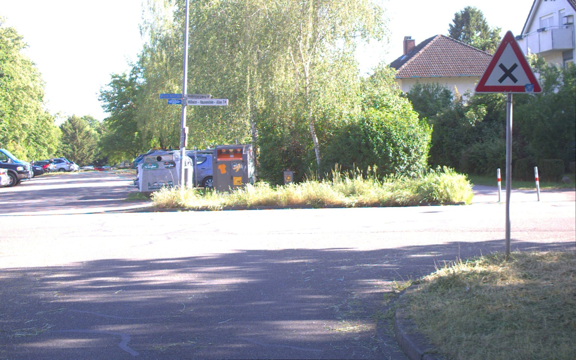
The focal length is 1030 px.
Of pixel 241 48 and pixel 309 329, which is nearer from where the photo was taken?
pixel 309 329

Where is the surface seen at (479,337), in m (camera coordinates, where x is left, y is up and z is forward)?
(-1.49, -1.23, 7.92)

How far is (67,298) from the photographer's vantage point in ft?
37.8

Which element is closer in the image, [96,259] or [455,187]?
[96,259]

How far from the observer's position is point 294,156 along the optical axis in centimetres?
3953

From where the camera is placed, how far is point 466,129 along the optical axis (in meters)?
47.6

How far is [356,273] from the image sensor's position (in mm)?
13282

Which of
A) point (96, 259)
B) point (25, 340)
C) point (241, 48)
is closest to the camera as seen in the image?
point (25, 340)

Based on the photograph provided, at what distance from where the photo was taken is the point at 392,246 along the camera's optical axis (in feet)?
53.3

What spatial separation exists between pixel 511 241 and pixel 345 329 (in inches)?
318

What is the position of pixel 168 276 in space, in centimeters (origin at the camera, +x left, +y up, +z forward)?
(151, -128, 1327)

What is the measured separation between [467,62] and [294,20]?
37.3m

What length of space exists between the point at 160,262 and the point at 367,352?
23.4ft

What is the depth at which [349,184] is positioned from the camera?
3123cm

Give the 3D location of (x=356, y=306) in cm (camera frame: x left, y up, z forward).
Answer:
(-71, -132, 1048)

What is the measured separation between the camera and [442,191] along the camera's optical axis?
1148 inches

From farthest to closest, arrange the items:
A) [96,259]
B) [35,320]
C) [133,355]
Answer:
[96,259], [35,320], [133,355]

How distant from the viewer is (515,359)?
707 centimetres

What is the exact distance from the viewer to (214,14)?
3829 cm

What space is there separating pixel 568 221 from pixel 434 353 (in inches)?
518

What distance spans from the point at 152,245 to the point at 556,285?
353 inches

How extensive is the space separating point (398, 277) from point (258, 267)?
212 cm

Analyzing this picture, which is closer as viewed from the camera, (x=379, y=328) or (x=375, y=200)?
(x=379, y=328)
